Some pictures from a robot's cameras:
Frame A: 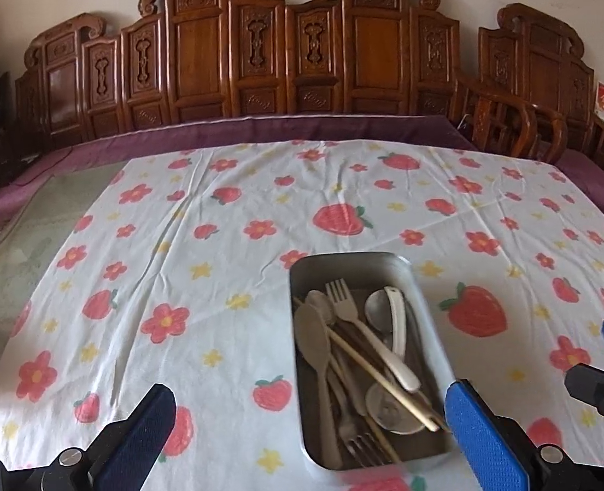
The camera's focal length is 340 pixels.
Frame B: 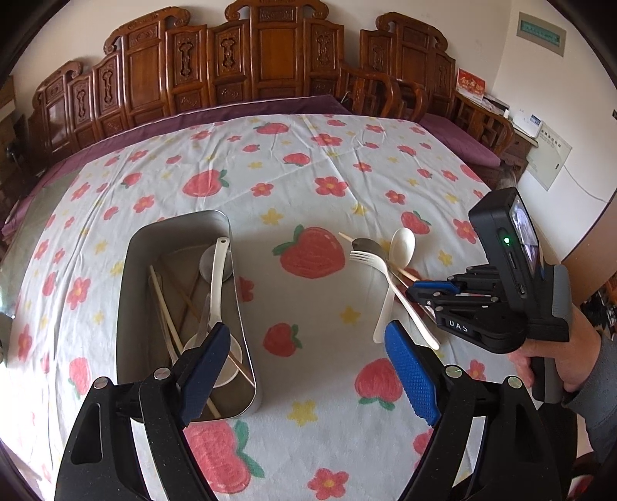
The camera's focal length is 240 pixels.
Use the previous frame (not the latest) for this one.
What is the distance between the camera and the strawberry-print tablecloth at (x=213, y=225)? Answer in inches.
18.8 in
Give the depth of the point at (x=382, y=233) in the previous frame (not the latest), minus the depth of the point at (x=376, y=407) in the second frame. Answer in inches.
10.5 in
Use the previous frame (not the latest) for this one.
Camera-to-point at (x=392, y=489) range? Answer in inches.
8.0 in
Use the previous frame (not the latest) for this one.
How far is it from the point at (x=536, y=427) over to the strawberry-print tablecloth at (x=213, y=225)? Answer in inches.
18.7 in
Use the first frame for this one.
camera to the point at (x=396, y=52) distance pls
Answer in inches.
45.3 in
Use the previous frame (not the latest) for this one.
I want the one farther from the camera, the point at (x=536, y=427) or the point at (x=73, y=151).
The point at (x=73, y=151)
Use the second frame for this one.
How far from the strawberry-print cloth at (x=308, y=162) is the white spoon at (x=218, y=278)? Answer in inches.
11.3 in
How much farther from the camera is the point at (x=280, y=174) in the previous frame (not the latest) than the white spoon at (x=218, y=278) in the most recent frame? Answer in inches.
14.7 in
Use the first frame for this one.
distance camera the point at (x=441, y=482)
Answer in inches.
8.0 in
